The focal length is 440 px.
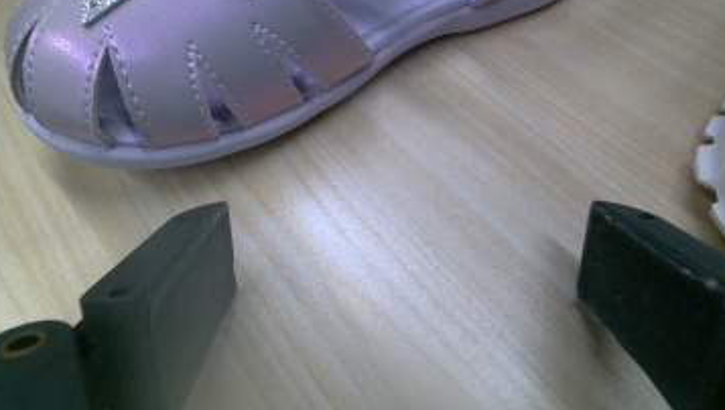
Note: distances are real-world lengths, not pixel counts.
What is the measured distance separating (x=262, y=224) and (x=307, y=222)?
0.011 m

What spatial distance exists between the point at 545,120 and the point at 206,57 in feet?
0.297

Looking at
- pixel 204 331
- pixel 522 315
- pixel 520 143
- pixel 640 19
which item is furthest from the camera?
pixel 640 19

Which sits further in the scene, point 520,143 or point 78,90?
point 520,143

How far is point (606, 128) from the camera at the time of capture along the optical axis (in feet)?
0.400

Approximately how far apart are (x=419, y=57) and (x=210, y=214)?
0.085 meters

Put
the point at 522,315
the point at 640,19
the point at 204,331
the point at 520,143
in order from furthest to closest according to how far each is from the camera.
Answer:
the point at 640,19 → the point at 520,143 → the point at 522,315 → the point at 204,331

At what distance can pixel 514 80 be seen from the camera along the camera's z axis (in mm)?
132

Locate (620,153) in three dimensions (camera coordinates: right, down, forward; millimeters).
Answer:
(70, -14, 118)

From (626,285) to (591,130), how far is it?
2.43 inches

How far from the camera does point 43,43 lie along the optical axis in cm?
9.0

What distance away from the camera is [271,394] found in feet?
0.302

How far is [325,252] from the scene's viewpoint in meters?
0.107

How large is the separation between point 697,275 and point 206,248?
2.98 inches

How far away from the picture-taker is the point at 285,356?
0.096 metres

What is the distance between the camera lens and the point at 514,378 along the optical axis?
0.092 meters

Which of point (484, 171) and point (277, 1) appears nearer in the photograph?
point (277, 1)

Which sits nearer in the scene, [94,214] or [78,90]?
[78,90]

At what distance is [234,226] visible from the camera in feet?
0.365

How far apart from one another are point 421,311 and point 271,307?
34 millimetres

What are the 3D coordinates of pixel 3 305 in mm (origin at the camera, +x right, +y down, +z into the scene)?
(-83, 23, 102)

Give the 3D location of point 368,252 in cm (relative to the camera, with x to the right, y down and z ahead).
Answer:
(0.2, 1.1, 10.6)

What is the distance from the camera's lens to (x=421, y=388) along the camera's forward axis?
0.092 meters
